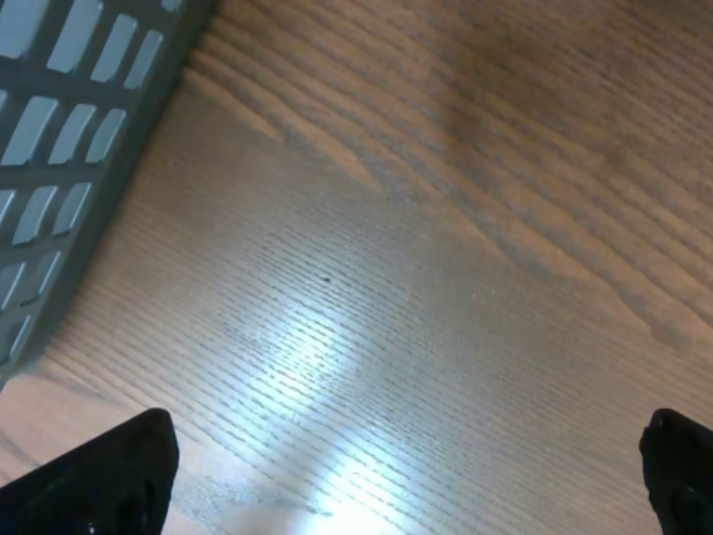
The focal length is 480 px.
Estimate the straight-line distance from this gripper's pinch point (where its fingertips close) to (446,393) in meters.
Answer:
0.18

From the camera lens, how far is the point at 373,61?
244 millimetres

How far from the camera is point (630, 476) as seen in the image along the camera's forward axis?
0.836 feet

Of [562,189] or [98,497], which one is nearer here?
[98,497]

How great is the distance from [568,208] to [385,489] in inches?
7.43

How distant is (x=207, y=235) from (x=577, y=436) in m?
0.23

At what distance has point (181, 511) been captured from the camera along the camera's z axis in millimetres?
303

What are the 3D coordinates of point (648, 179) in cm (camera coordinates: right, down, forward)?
(14.8, -4.5, 23.0)

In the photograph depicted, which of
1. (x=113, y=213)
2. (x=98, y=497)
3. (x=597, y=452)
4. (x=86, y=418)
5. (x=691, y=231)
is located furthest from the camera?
(x=86, y=418)

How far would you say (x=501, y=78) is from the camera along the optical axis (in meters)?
0.23

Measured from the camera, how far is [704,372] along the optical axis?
0.785 ft

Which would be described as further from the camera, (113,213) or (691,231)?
(113,213)

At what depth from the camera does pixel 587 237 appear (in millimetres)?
239

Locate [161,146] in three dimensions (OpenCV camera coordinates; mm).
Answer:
(-104, -65, 269)

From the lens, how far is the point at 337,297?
0.873 ft

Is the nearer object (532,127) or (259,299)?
(532,127)

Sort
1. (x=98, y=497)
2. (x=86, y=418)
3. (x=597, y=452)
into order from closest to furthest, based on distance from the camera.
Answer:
(x=98, y=497), (x=597, y=452), (x=86, y=418)

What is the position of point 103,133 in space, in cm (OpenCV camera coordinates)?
(-10.6, -5.7, 21.5)

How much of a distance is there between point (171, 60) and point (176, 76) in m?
0.02

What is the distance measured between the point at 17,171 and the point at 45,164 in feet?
0.04

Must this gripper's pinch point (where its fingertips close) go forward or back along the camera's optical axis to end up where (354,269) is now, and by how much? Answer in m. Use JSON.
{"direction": "forward", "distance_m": 0.167}

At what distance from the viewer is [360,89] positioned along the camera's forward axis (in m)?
0.25

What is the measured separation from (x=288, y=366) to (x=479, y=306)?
0.11 metres

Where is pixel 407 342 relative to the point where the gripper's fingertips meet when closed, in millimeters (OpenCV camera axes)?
(20, 7, 169)

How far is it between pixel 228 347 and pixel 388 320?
0.305ft

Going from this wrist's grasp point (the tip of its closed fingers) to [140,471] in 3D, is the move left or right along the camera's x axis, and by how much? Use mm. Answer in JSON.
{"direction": "left", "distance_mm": 46}

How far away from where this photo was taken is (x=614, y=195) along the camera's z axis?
23.4cm
